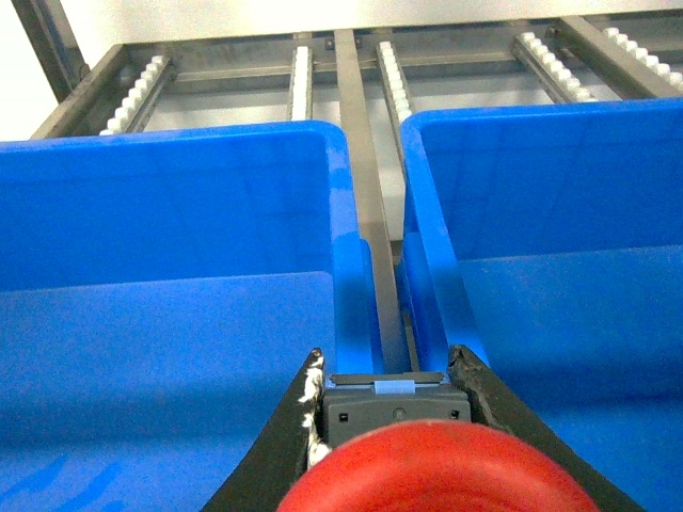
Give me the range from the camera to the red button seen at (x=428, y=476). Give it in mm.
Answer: Maybe 59 mm.
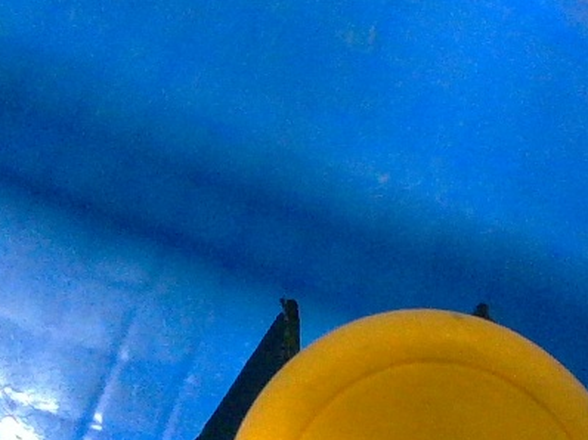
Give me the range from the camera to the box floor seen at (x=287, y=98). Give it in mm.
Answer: Maybe 211 mm.
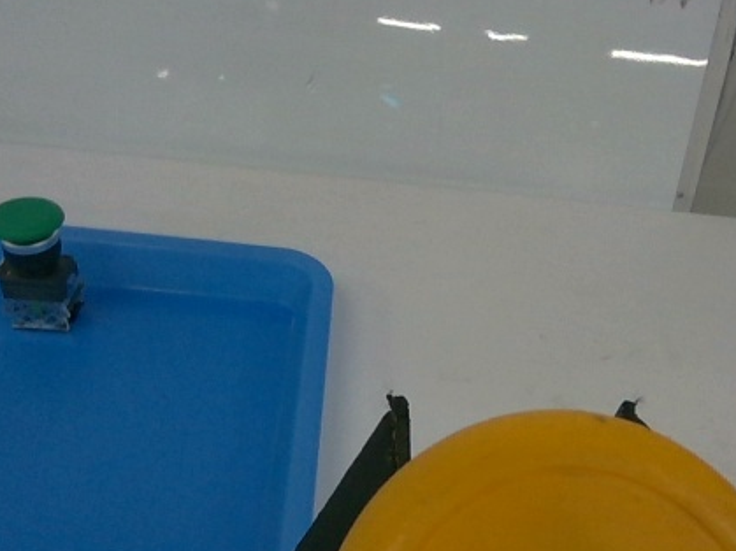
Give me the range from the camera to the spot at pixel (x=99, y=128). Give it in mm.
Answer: Maybe 624 mm.
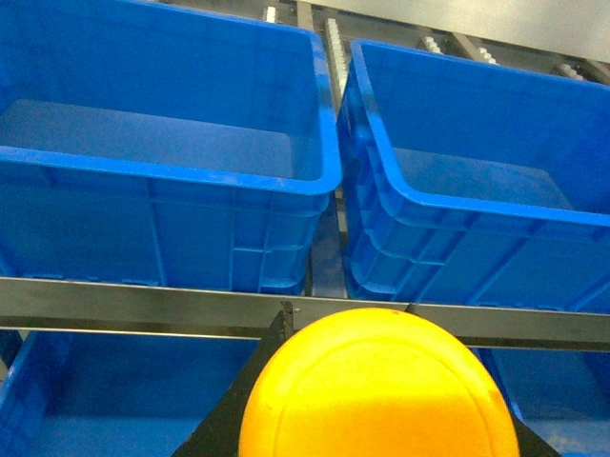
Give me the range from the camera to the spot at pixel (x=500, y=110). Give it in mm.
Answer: Maybe 580 mm.
